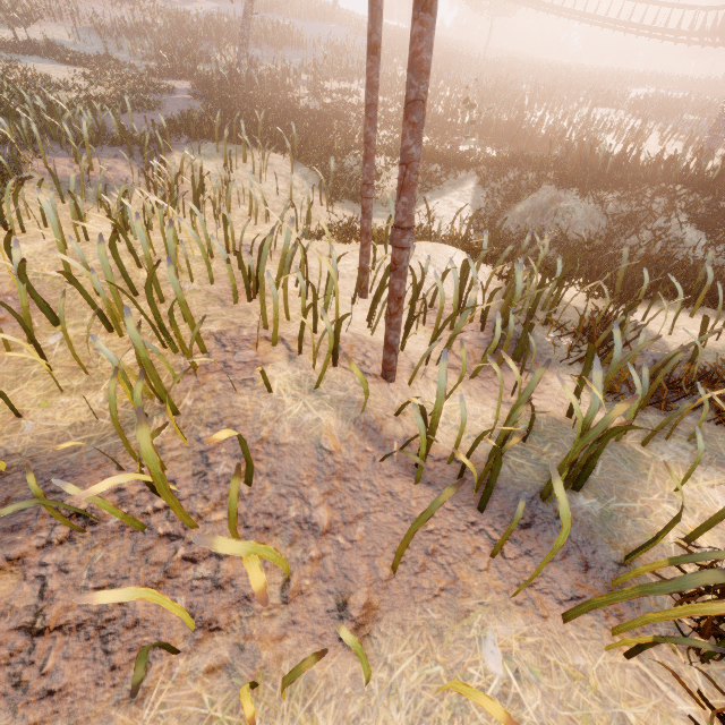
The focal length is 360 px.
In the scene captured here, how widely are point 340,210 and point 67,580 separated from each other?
9988mm

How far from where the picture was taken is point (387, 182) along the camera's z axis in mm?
10805

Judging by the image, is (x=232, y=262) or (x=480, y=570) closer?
(x=480, y=570)

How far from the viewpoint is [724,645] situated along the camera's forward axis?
2.11m

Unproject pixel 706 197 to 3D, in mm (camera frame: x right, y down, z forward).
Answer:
(9003, -4316, 9492)

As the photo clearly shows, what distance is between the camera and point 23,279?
11.8 feet

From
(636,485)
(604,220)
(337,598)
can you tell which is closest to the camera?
(337,598)

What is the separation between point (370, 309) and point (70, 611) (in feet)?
13.0

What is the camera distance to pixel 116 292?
349 centimetres

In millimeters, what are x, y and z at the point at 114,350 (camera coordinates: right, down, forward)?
(-2629, -126, 3850)

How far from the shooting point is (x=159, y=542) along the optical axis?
2430mm

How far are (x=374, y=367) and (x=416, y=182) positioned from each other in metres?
1.83

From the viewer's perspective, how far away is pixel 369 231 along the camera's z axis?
4.96m

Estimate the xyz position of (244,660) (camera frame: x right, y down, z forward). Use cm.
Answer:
(-67, 169, 205)

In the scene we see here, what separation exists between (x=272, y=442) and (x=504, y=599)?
1.96 m

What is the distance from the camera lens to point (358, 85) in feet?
73.5

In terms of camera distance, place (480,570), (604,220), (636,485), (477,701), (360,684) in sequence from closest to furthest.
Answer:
(477,701), (360,684), (480,570), (636,485), (604,220)

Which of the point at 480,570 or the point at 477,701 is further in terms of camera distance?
the point at 480,570

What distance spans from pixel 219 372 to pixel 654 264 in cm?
956

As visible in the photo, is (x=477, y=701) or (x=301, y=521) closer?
(x=477, y=701)

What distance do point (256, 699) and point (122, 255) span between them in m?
5.80

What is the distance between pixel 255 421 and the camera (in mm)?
3021

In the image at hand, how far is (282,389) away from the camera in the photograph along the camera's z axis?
327 cm
